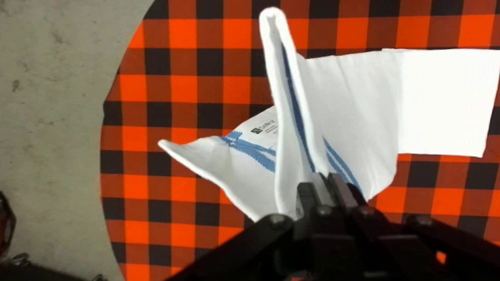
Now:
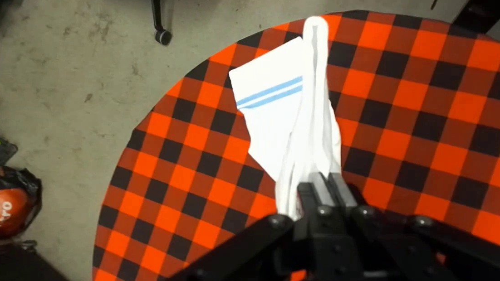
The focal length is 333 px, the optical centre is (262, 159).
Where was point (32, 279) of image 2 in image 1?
out of view
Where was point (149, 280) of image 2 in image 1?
[186, 257]
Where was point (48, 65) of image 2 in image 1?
out of view
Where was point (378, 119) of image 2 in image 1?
[389, 7]
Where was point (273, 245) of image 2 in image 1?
on the gripper
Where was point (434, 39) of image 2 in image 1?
out of view
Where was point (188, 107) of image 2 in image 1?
[162, 56]
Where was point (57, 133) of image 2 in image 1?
out of view
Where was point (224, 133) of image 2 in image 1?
[216, 75]
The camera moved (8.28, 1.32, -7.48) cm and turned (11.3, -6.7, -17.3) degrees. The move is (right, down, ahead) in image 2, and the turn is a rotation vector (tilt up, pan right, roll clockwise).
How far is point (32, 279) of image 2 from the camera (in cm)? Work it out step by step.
Same point in image 1: out of view, so can't triangulate
Depth ≈ 141.8 cm
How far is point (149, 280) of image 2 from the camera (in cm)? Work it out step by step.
Same point in image 1: (186, 257)
Lens distortion: small
Without the rotation = (186, 257) rotated by (-11.3, 6.7, 17.3) degrees = (185, 306)
Disparity in x = 185 - 149 = 36 px
Pixels from centre = 185 - 262 = -77 px
Depth = (focal length · move right - pixels from centre · move ahead) / disparity = (333 · 8.28 - (-77) · (-7.48)) / 36 = (2757.24 - 575.96) / 36 = 2181.28 / 36 = 60.6 cm
